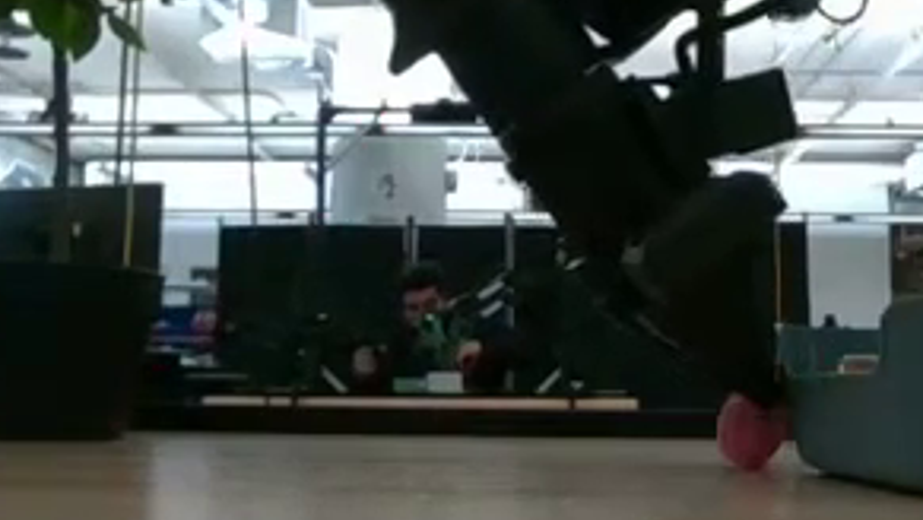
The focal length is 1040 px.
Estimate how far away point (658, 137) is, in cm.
41.8
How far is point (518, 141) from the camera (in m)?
0.419
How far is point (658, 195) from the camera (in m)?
0.414
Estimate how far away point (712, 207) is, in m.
0.350
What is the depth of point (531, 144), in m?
0.416
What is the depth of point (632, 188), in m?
0.412
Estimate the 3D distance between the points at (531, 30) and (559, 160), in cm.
5.2
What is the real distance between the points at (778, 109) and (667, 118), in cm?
4.8
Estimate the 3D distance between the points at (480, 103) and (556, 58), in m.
0.037
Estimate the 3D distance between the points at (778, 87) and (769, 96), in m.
0.006
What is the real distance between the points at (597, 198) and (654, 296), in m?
0.074
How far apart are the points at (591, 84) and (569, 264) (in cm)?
11.0
